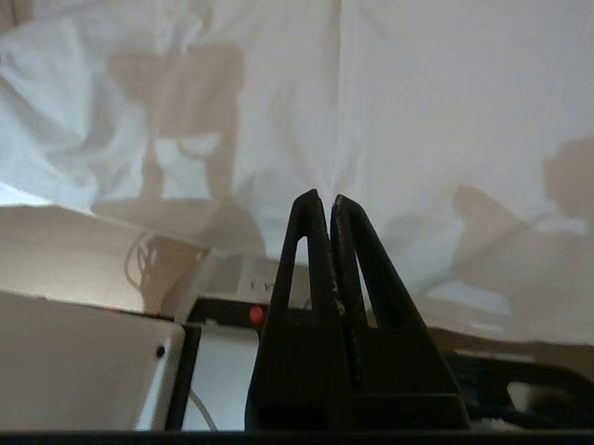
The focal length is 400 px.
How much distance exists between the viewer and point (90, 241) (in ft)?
4.089

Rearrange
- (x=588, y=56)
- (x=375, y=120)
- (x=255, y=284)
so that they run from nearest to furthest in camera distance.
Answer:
1. (x=588, y=56)
2. (x=375, y=120)
3. (x=255, y=284)

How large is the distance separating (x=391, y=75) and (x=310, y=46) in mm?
83

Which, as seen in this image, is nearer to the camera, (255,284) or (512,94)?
(512,94)

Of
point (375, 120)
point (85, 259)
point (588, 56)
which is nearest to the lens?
point (588, 56)

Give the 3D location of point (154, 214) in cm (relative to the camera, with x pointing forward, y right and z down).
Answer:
(43.1, -15.3, -0.9)

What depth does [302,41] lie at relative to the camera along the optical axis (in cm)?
34.1

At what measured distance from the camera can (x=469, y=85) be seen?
0.259 meters

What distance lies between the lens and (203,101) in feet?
1.207

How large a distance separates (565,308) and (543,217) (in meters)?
0.088

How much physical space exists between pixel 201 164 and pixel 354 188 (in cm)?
15.5

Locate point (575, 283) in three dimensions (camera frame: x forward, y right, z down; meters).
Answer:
(0.277, 0.196, 0.043)

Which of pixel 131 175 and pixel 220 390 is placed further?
pixel 131 175

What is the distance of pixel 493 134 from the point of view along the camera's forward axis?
25.9 cm

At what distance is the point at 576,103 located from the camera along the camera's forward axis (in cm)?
23.1

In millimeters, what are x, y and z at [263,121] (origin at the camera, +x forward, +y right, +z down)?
(359, -30, -91)

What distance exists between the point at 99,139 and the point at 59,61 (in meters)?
0.086

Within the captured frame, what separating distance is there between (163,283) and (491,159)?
3.262 feet

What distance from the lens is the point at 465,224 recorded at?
29.1 cm

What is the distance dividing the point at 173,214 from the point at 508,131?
1.059 feet

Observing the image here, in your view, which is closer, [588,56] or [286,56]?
[588,56]

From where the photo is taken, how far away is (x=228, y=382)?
296 millimetres

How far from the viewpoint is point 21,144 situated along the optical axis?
1.317 feet
